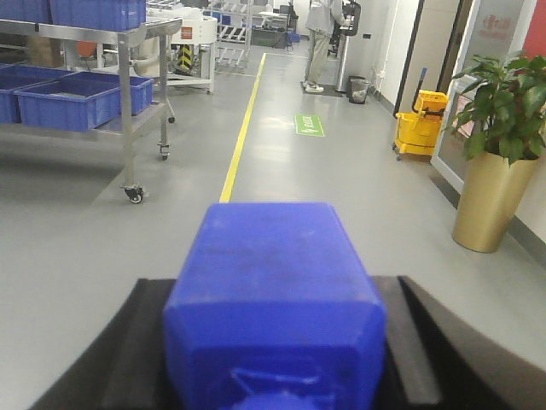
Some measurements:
Prompt: Is it more than 470 centimeters from the camera to the spot at pixel column 93, row 126?
a. Yes b. No
Response: b

Prompt: the depth at the spot at pixel column 338, row 149?
a. 147 centimeters b. 356 centimeters c. 229 centimeters d. 554 centimeters
Response: b

Prompt: What is the range offset of the spot at pixel column 450, row 108 behind the spot at pixel column 452, row 368?
a. 520 centimeters b. 284 centimeters
Response: b

Prompt: Say the depth of the spot at pixel column 185, row 150.
a. 316 centimeters b. 1133 centimeters c. 598 centimeters
Response: a

Prompt: Is the spot at pixel column 309, row 239 more than 20 centimeters from where the picture was taken?
a. No b. Yes
Response: a

Prompt: Could you estimate how far the spot at pixel column 328, row 154 is from the camera?
a. 753 centimeters b. 342 centimeters
Response: b

